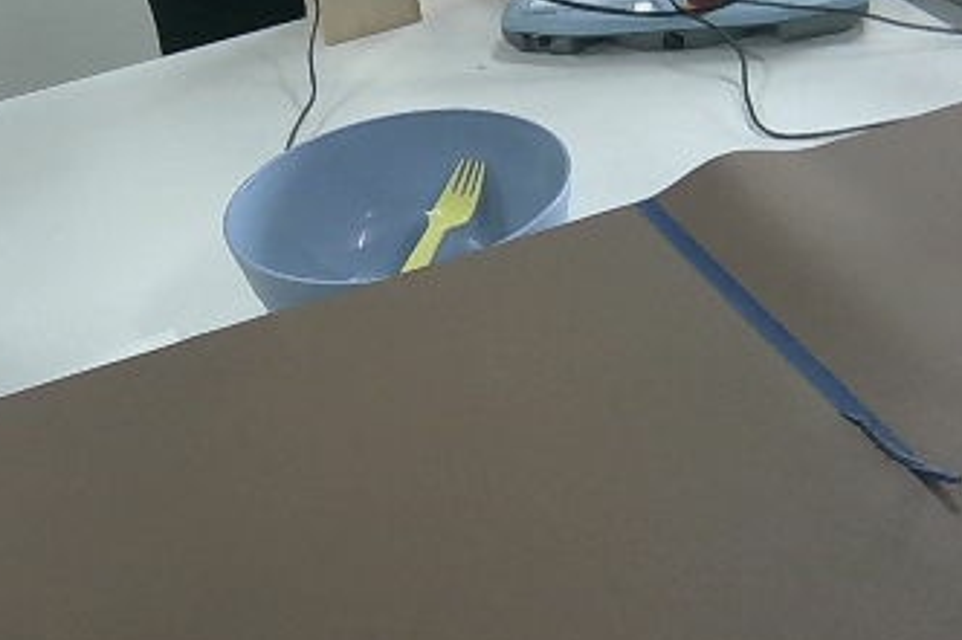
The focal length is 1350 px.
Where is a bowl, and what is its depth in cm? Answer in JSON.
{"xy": [331, 215], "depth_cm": 80.7}
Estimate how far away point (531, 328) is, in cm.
59.1
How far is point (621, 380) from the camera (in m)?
0.55
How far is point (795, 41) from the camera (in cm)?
103.8
